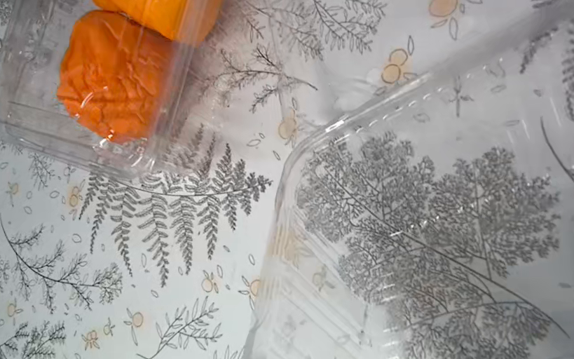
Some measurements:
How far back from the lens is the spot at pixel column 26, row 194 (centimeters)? 37.5 cm.
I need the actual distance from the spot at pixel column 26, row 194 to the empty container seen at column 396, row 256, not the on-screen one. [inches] 11.8 in.
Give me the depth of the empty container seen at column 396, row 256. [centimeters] 20.8 cm.
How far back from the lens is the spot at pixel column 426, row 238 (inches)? 8.0 in.
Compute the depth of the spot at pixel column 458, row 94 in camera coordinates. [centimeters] 20.9 cm.
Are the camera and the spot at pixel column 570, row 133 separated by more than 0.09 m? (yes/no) Yes.
